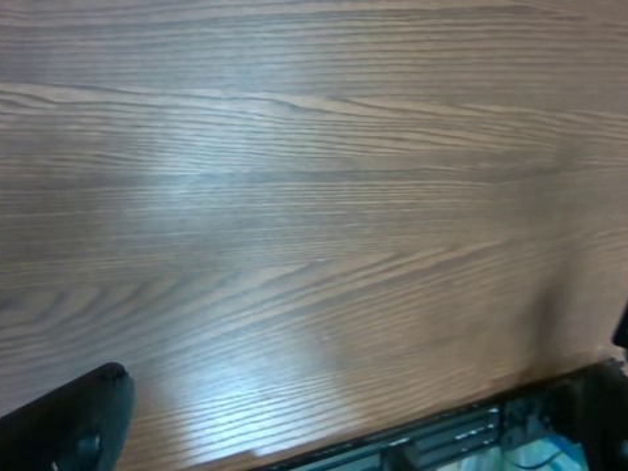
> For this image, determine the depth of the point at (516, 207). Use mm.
~518 mm.
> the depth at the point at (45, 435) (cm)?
~7.2 cm.
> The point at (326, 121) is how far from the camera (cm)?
~42.1 cm.
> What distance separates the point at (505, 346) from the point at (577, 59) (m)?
~0.388 m.
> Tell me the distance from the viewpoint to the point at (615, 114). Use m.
~0.563 m.
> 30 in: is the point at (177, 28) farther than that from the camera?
No.
